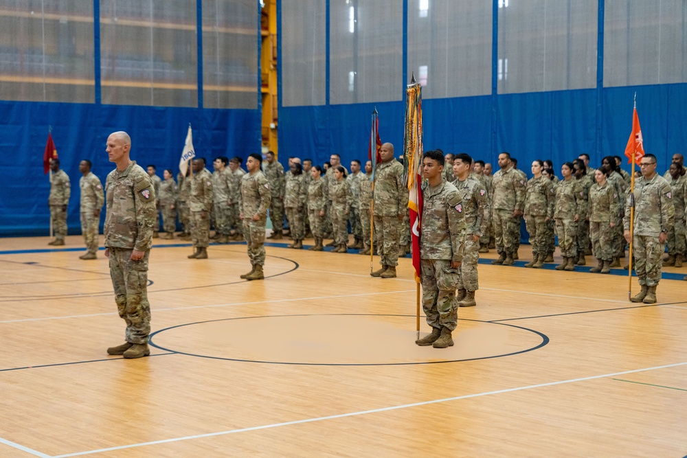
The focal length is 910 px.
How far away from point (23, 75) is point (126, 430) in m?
20.4

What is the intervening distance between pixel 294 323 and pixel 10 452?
16.3ft

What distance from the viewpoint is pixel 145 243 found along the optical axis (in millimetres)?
8078

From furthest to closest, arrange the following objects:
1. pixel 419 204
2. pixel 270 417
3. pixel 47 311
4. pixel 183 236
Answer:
pixel 183 236, pixel 47 311, pixel 419 204, pixel 270 417

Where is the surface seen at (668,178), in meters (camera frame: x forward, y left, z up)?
(16.55, -5.92, 0.91)

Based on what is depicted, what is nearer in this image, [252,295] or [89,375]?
[89,375]

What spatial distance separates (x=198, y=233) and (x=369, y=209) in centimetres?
362

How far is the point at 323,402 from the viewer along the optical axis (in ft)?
21.5

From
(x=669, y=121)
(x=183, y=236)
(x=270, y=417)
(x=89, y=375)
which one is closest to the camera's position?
(x=270, y=417)

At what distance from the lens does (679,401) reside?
259 inches

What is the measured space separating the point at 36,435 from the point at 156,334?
12.4ft

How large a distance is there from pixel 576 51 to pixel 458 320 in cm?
1199

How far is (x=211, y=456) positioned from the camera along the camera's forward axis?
5223 millimetres

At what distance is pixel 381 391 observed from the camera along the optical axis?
22.6 feet

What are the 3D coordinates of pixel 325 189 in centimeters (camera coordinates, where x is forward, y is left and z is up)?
(2075, 42, 91)

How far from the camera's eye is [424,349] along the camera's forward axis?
855cm

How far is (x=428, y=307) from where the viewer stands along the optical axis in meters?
8.72

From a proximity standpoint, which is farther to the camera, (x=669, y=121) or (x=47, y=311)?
(x=669, y=121)

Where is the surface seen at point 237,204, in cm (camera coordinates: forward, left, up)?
(2311, 270, 63)

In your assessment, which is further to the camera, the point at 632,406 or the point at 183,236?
the point at 183,236

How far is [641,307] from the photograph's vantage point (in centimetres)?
1155

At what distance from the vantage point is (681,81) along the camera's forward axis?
18.8 m

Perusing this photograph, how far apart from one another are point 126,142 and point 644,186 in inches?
280
